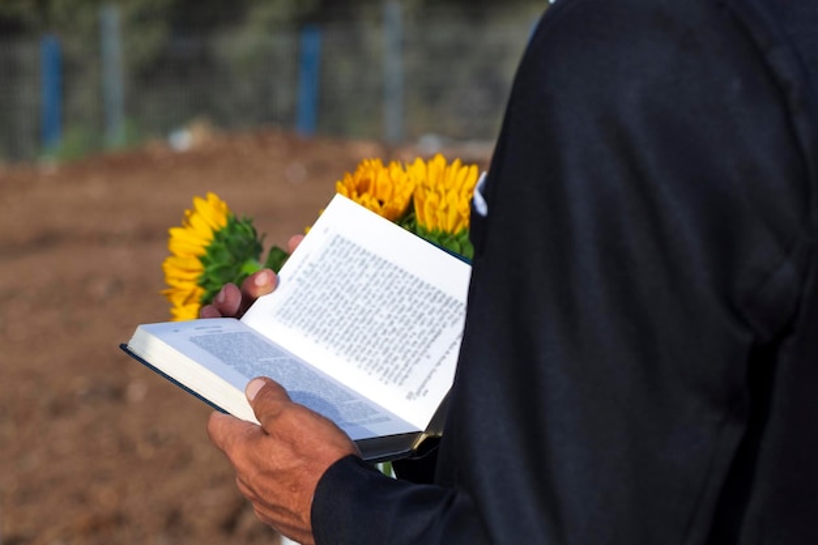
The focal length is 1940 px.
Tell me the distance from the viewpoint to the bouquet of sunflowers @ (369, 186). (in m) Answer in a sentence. Measured from the camera, the bouquet of sunflowers @ (369, 186) is 1.484 meters away.
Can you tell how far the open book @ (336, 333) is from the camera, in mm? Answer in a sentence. The distance between the lens and the open book @ (336, 333) is 1330 millimeters.
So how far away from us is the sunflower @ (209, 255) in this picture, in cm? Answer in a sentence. Seen from the camera, the sunflower @ (209, 255) lies at a depth of 157.6 centimeters.
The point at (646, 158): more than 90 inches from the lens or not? No
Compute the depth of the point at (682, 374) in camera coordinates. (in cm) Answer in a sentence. The camera is separated from the point at (682, 374) by 102.2 centimeters.
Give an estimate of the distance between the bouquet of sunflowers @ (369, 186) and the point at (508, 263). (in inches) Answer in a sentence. Taking depth into account, the bouquet of sunflowers @ (369, 186) and the point at (508, 263) are 17.4 inches apart.
